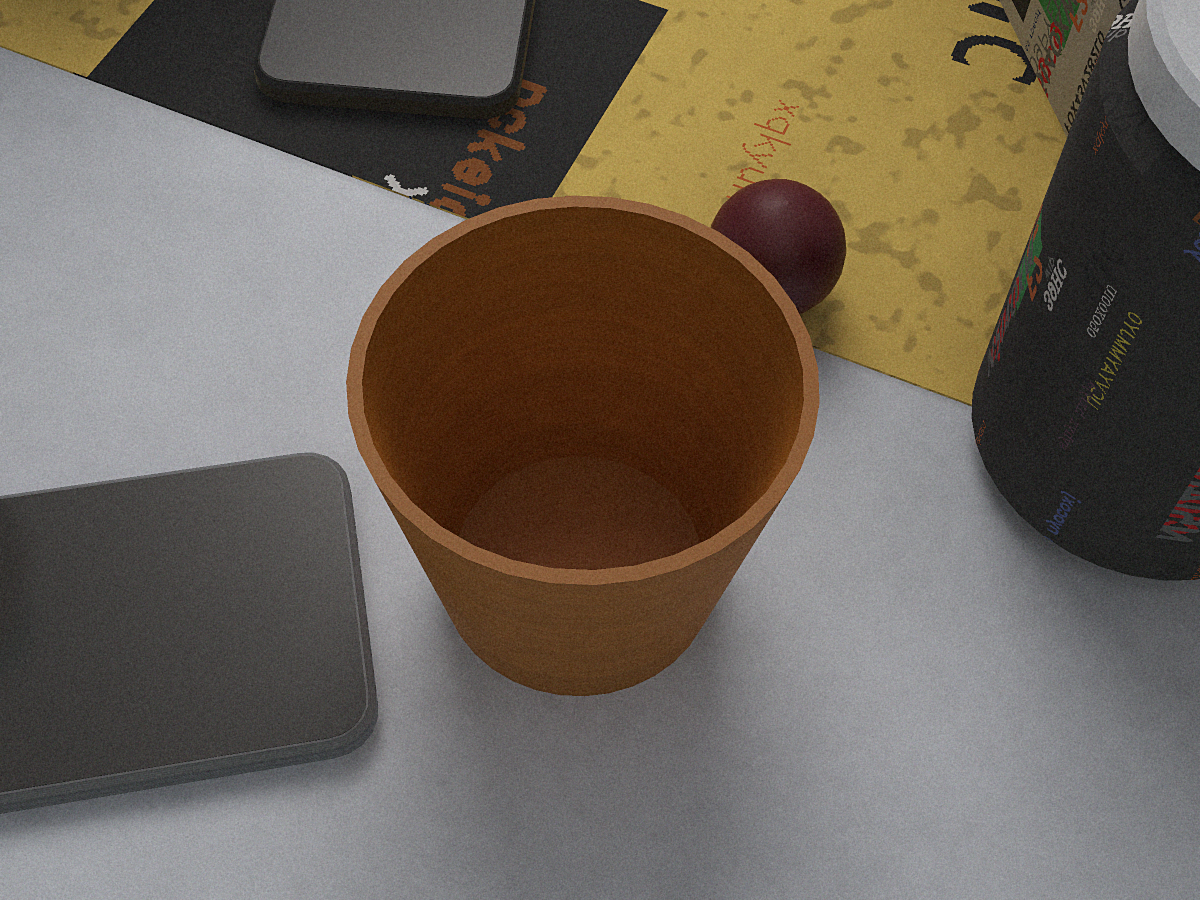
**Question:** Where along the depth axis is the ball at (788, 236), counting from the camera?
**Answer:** Around 392 millimetres.

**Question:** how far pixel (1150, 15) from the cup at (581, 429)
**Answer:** 157 millimetres or so.

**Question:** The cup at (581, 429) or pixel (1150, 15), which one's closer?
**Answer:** Pixel (1150, 15).

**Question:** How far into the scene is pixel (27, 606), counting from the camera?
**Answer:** 362 millimetres, roughly.

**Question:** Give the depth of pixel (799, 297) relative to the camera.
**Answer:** Maybe 399 millimetres.

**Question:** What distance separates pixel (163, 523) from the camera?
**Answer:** About 375 millimetres from the camera.

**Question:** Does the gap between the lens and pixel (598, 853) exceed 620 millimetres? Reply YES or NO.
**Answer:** NO

